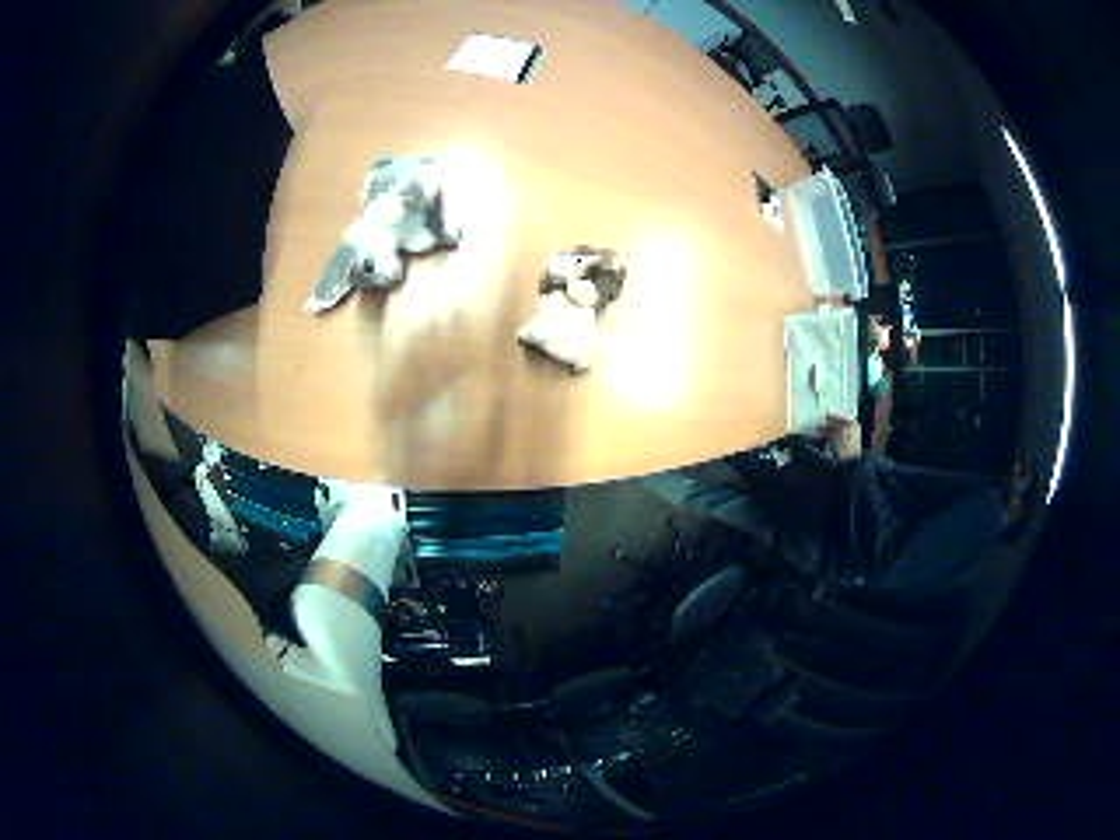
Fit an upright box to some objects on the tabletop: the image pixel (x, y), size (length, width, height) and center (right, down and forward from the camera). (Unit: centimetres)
- gray plush toy: [579, 285]; [14.5, 8.0, 9.0]; [1.0, -13.5, 27.6] cm

